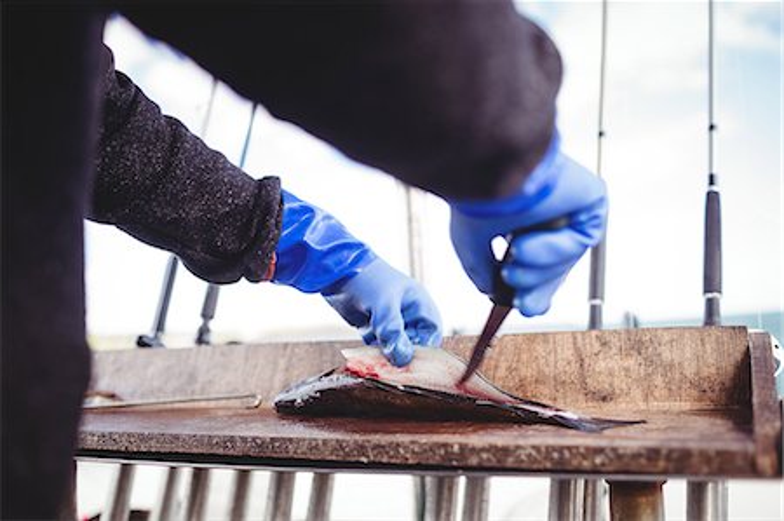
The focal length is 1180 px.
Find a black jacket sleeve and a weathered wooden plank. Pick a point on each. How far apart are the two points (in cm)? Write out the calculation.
Black jacket sleeve: at (180, 189), depth ≈ 127.1 cm
Weathered wooden plank: at (431, 439), depth ≈ 103.5 cm
Difference in the image plane ≈ 35.2 cm
Depth difference = 127.1 − 103.5 = 23.6 cm
Straight-line distance = √(difference in the image plane² + depth difference²) = √(35.2² + 23.6²) = 42.4 cm
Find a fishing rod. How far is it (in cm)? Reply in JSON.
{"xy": [175, 258], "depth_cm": 253.4}
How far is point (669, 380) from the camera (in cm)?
137.3
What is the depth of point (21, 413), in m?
0.766
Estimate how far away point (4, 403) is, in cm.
76.6
